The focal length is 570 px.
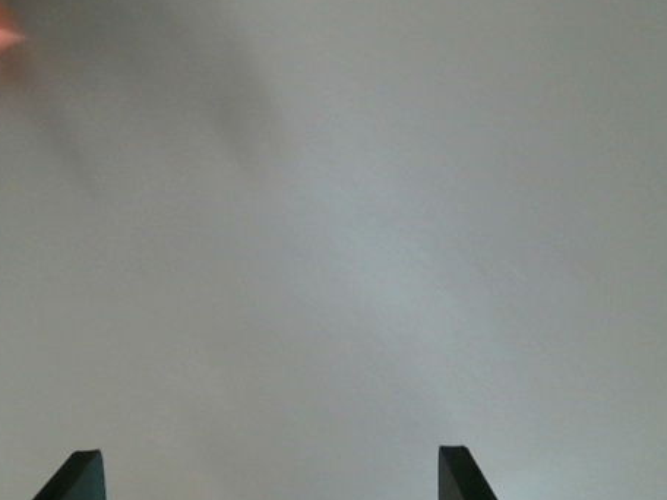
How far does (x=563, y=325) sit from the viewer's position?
414mm

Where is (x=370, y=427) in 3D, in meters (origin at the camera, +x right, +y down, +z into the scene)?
(0.028, 0.133, 0.424)

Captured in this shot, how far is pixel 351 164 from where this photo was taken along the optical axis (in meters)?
0.354

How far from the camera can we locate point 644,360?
0.434 meters

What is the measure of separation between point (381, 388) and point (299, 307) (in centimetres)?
8.9

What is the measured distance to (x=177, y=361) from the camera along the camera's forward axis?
38.4cm

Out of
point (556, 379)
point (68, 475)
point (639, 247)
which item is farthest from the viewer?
point (556, 379)

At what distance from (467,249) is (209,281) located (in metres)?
0.172

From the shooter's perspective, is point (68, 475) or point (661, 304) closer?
point (68, 475)

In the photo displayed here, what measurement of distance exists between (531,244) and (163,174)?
246 mm

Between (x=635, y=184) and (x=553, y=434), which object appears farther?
(x=553, y=434)

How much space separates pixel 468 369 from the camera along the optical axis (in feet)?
1.366

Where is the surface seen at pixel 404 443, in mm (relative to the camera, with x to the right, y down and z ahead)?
(54, 147, 432)

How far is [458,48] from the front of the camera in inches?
13.33

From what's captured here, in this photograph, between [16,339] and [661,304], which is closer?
[16,339]

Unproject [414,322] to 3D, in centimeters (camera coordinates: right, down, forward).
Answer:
(5.6, 5.0, 39.8)

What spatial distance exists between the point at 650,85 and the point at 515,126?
0.291ft

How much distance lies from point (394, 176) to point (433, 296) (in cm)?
9.0

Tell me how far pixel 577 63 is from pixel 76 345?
1.204 ft

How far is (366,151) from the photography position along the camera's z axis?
35.2cm

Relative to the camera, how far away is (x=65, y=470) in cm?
13.1

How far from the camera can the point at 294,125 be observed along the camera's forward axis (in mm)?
341

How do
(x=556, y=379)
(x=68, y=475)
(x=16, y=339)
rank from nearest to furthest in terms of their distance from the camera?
(x=68, y=475) < (x=16, y=339) < (x=556, y=379)
